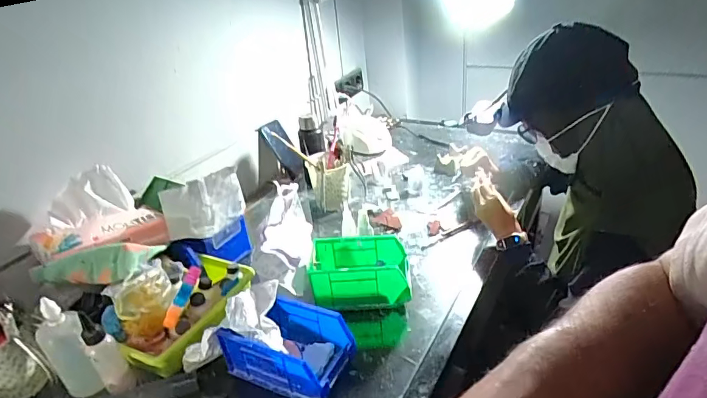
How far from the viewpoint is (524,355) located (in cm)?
24.0

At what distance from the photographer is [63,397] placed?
683 millimetres

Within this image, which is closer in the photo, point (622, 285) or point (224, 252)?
point (622, 285)

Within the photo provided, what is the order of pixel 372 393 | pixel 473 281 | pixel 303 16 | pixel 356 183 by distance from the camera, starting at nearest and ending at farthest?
pixel 372 393, pixel 473 281, pixel 356 183, pixel 303 16

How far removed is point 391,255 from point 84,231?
0.507m

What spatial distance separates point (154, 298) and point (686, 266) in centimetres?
68.8

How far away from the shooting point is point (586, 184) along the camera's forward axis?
72.8 cm

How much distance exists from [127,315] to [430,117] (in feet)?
4.748

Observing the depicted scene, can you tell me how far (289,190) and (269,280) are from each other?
0.503ft

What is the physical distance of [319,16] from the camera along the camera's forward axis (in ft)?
5.001

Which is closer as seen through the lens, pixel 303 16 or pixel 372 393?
pixel 372 393

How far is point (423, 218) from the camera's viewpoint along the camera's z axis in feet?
3.257

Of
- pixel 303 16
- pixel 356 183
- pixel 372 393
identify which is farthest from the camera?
pixel 303 16

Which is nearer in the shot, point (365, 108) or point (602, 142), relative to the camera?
point (602, 142)

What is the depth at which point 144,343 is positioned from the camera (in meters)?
0.700

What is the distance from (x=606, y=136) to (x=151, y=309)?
752 mm

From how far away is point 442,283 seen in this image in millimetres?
845

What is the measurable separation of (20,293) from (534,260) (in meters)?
0.851

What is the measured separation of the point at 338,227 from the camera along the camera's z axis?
102.4 centimetres

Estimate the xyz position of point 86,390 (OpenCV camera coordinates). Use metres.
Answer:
(-0.386, 0.278, 0.678)

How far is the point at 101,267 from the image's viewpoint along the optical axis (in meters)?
0.713

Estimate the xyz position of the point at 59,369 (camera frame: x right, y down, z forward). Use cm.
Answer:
(-41.1, 23.9, 65.8)

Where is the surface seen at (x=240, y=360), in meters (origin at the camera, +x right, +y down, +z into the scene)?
(-0.160, 0.230, 0.656)
